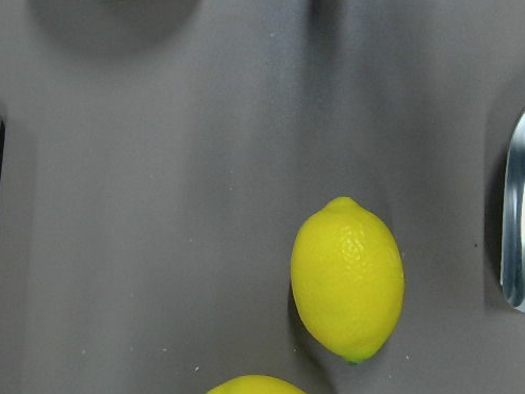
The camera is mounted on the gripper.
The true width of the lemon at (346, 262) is 2.7 in.
